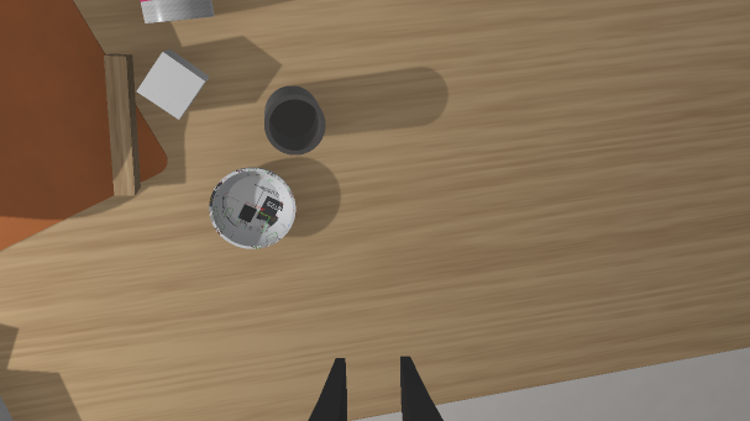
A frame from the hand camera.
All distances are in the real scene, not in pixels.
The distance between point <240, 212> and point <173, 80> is 13.1 cm.
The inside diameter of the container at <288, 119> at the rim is 3.9 cm.
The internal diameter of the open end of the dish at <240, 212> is 6.8 cm.
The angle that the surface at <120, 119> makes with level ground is 0 degrees.
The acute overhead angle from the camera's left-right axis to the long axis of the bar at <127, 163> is 86 degrees.
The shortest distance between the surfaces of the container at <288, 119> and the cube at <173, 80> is 5.0 cm.
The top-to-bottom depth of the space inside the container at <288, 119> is 5.5 cm.
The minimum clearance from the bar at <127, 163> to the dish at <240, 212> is 5.9 cm.
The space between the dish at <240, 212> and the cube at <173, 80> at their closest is 5.9 cm.
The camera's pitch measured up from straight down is 21 degrees.
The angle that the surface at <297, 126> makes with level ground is 0 degrees.
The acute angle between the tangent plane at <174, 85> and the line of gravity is 90 degrees.
